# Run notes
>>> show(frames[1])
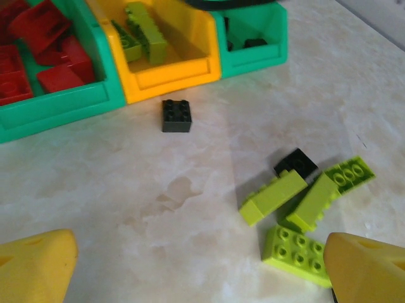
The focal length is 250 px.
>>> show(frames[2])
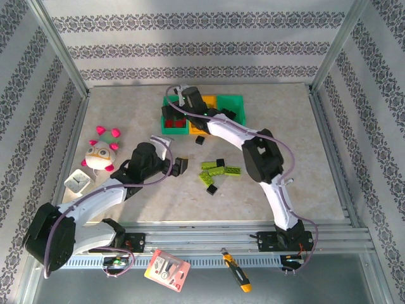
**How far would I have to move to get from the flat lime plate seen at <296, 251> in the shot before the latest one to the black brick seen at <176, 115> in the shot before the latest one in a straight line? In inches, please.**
7 in

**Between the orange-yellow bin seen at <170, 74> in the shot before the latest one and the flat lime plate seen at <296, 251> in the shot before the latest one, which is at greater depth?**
The orange-yellow bin

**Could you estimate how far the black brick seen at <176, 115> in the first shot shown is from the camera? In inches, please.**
11 in

